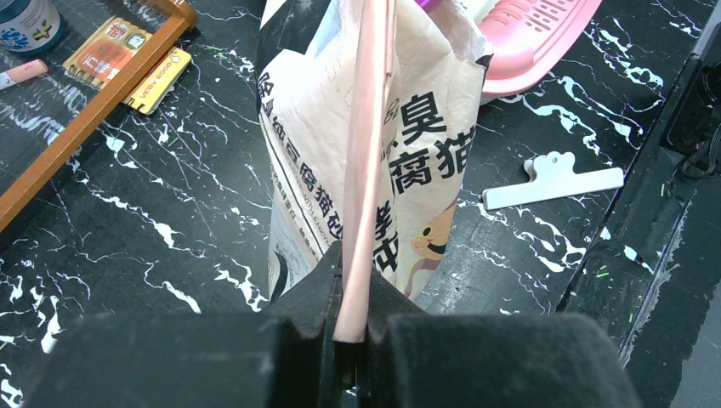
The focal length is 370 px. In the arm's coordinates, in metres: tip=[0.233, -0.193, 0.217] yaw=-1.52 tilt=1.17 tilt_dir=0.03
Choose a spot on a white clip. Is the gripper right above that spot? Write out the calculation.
White clip: at (554, 183)
Where the gripper would land: (347, 251)
Error right in the picture ≈ 0.216 m
Error up in the picture ≈ 0.104 m
Picture right, in the arm's axes = (cos(yaw), sin(yaw)) = (cos(-1.52), sin(-1.52)) = (0.051, -0.999)
Picture up, in the arm's axes = (-sin(yaw), cos(yaw)) = (0.999, 0.051)
Move = error right × picture right + error up × picture up = 0.216 × (0.051, -0.999) + 0.104 × (0.999, 0.051) = (0.115, -0.210) m
New position = tip + move = (0.233, -0.193) + (0.115, -0.210) = (0.348, -0.403) m
Distance to move = √(0.115² + (-0.210)²) = 0.239 m
Lined up (within 0.02 m)? 0.239 ≥ 0.02, so no
